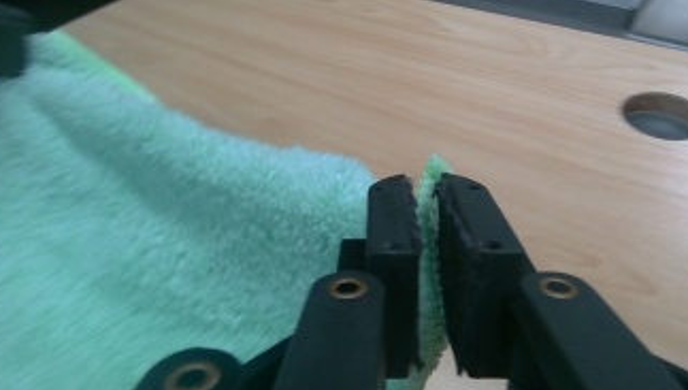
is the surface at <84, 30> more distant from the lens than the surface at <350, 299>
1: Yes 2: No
1
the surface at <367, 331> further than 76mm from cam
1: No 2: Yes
1
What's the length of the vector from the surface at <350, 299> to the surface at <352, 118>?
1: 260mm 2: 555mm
1
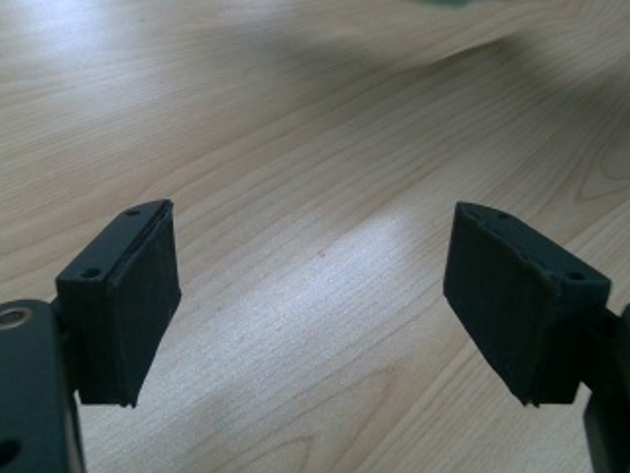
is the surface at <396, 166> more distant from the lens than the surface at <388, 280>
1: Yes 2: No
1
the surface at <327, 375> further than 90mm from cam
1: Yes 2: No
1
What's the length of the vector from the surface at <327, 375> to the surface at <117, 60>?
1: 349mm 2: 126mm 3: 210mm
3
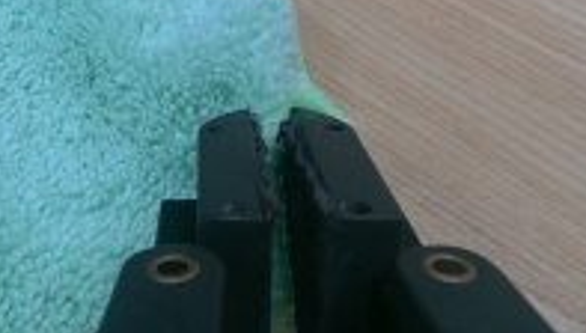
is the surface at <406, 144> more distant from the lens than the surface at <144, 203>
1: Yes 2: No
1
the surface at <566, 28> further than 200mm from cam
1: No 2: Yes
1
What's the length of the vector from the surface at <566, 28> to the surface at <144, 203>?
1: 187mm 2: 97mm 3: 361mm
2
